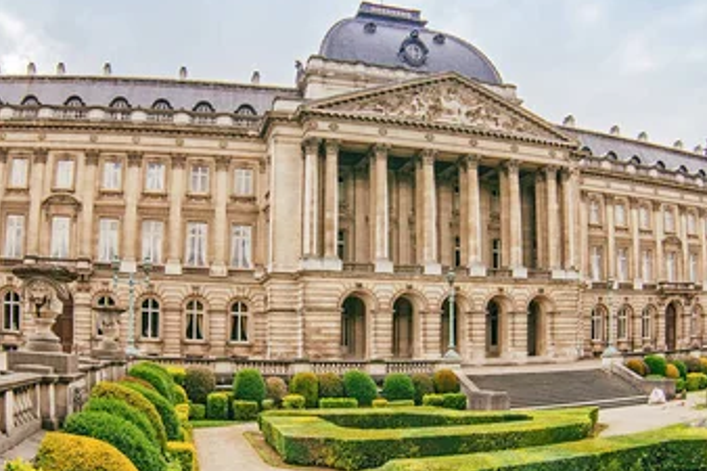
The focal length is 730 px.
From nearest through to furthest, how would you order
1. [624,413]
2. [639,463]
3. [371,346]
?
[639,463], [624,413], [371,346]

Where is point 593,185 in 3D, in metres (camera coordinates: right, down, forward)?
(18.55, -3.90, 57.39)

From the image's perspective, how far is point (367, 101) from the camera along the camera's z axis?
142 feet

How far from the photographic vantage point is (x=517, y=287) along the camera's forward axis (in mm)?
46082

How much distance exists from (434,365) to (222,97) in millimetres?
23888

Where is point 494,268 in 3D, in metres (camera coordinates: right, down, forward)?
(8.98, 2.13, 46.96)

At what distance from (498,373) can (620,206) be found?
26654 millimetres

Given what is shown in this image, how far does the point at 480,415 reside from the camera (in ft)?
74.5

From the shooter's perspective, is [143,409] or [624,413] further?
[624,413]

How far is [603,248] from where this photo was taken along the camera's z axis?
2273 inches

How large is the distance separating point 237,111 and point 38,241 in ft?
48.2

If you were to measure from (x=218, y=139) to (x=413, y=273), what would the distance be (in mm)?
14830

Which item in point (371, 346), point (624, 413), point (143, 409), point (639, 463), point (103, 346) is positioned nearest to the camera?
point (143, 409)

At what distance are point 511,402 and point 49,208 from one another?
29.5 m

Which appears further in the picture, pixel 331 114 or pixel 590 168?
pixel 590 168

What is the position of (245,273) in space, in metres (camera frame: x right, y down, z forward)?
(-6.69, 2.33, 45.27)

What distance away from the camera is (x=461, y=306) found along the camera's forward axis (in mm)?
44417

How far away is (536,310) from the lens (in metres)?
49.0

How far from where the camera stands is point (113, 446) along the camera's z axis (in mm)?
9419

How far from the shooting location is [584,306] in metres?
54.6

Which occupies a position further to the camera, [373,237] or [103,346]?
[373,237]

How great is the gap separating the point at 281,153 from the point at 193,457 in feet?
92.8

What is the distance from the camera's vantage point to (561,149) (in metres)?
48.4
